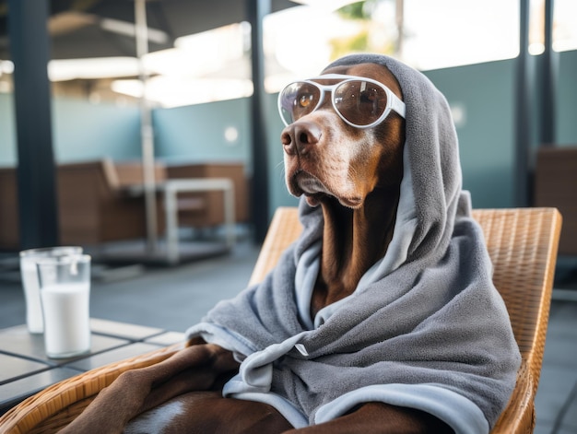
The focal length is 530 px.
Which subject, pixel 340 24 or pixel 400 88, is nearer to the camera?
pixel 400 88

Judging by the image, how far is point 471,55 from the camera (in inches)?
205

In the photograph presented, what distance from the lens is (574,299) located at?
10.8ft

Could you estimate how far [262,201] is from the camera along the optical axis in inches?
240

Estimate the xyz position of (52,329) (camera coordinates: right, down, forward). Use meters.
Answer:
(-0.64, 0.31, 1.43)

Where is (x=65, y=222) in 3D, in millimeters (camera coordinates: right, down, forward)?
(-2099, 52, 4957)

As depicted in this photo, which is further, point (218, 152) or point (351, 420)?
point (218, 152)

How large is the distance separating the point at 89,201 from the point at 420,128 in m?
4.29

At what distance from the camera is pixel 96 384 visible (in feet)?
3.48

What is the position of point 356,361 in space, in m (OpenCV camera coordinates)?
(0.12, 0.26, 0.94)

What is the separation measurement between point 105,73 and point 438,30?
4293 millimetres

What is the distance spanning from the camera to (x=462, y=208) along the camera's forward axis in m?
1.17

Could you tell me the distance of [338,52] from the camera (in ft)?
46.8

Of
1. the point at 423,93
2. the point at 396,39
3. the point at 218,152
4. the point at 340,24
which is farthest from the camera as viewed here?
the point at 340,24

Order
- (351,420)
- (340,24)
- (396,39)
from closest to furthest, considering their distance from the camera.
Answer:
(351,420) < (396,39) < (340,24)

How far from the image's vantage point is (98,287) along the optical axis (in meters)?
4.03

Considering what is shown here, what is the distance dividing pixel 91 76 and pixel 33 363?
21.3ft

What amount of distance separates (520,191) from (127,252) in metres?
3.75

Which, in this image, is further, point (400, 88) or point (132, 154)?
point (132, 154)

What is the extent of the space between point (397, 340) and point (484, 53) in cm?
490

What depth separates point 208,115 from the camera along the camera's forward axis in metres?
8.99

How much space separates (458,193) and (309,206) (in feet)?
1.09

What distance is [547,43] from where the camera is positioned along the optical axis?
479 cm
